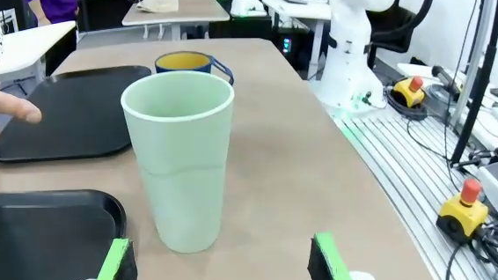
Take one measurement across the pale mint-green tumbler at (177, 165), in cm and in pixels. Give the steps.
Real span ≈ 17.1 cm
Edge pixels: (177, 71), (177, 251)
Apparent span = 251 - 71 = 180 px
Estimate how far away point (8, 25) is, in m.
3.054
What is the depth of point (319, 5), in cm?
205.2
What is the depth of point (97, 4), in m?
3.887
